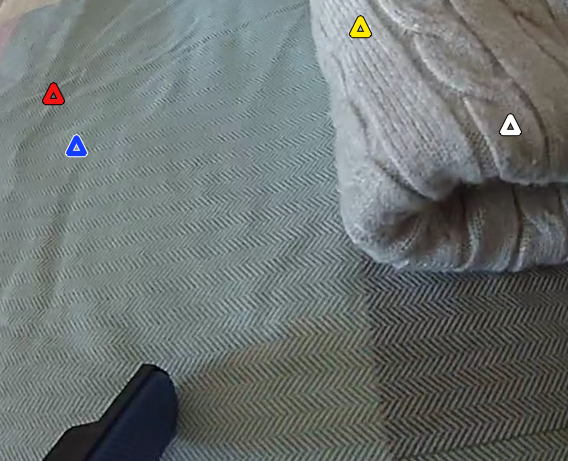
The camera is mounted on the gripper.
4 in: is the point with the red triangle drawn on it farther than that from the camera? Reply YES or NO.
YES.
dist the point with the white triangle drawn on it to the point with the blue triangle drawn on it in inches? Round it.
6
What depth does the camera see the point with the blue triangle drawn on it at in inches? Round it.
7
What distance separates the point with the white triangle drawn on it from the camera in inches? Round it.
3
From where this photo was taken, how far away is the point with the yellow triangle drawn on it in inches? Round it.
4
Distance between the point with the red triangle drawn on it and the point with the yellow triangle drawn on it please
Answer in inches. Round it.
6
